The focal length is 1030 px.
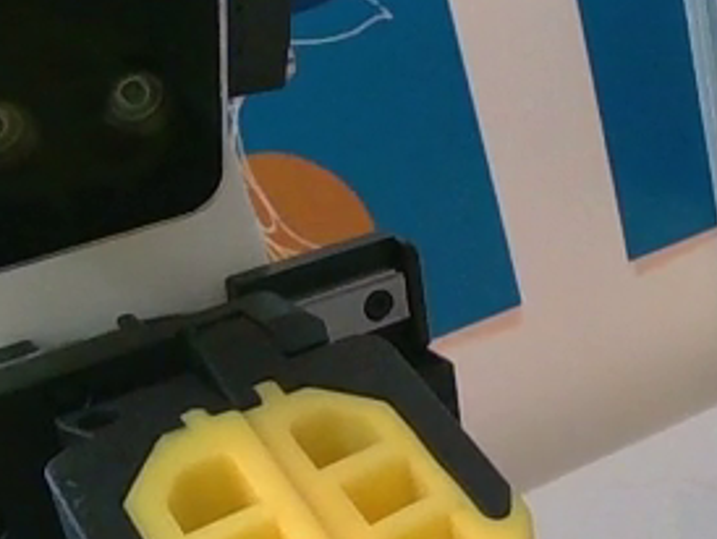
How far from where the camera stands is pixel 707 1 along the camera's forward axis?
2.761 feet

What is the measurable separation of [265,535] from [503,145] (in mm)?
731

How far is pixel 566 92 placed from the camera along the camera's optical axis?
0.842 metres

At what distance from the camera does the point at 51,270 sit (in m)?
0.146

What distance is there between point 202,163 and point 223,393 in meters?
0.032

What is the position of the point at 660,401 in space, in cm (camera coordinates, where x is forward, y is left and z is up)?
(93.8, -28.4, -12.4)

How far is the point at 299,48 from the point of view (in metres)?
0.769

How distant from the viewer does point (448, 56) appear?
80.5cm

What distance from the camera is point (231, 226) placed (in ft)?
0.524

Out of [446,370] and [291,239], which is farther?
[291,239]

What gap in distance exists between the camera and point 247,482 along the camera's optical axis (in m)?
0.132

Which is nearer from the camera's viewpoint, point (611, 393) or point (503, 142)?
point (503, 142)

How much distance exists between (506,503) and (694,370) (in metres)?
0.867

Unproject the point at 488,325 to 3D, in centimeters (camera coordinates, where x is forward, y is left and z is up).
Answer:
(86.3, -11.0, -4.8)

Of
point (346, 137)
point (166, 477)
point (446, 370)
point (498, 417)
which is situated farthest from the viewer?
point (498, 417)

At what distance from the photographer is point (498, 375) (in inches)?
34.51

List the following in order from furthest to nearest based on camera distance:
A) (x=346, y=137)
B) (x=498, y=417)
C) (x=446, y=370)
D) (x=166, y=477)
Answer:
(x=498, y=417) → (x=346, y=137) → (x=446, y=370) → (x=166, y=477)

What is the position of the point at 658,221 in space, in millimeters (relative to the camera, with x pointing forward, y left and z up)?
(894, -266, 43)

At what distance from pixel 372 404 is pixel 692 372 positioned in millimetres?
861

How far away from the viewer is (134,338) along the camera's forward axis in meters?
0.156

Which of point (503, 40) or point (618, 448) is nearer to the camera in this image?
point (503, 40)

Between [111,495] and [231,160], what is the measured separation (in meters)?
0.050

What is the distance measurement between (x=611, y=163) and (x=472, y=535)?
0.778m
